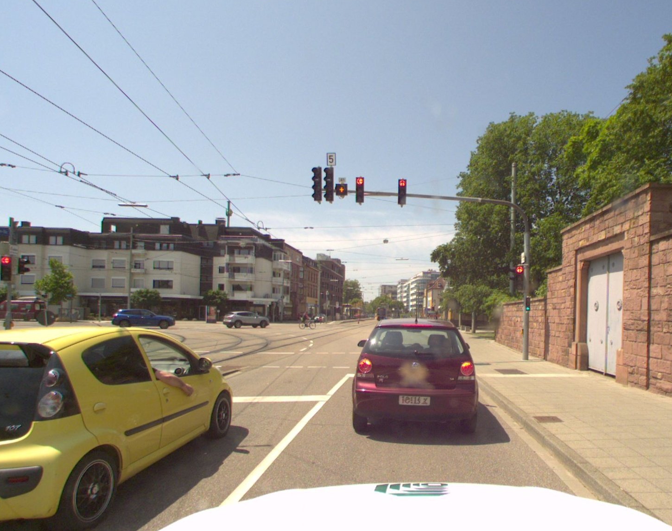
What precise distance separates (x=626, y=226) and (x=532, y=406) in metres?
4.75

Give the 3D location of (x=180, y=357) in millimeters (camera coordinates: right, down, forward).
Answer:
(-1817, 1111, 5655)

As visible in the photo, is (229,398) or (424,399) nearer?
(424,399)

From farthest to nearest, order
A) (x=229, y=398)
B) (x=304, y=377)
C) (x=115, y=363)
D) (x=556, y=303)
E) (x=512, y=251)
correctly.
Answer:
(x=512, y=251)
(x=556, y=303)
(x=304, y=377)
(x=229, y=398)
(x=115, y=363)

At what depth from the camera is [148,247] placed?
71202 millimetres

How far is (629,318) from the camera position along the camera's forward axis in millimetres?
8246

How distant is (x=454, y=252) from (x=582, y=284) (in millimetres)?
15218

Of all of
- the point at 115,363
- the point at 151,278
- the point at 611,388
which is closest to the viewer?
the point at 115,363

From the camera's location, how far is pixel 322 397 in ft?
26.1

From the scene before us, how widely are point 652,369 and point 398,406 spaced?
553 cm

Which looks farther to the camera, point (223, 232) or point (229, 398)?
point (223, 232)

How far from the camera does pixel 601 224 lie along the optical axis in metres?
9.90

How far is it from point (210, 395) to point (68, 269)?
72868 millimetres

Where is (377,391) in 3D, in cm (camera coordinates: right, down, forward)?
(51, 150, 527)

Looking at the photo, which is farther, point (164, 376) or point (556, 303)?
point (556, 303)

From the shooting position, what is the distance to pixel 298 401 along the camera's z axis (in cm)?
764

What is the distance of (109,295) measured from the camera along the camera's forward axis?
6897 cm

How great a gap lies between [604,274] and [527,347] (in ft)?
15.1

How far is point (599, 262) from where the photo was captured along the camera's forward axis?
34.4 ft

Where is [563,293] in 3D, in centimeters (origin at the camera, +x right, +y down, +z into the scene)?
(664, 78, 1219)

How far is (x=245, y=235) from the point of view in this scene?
78.7m

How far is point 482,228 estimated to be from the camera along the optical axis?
24.3m

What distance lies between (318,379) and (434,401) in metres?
5.26
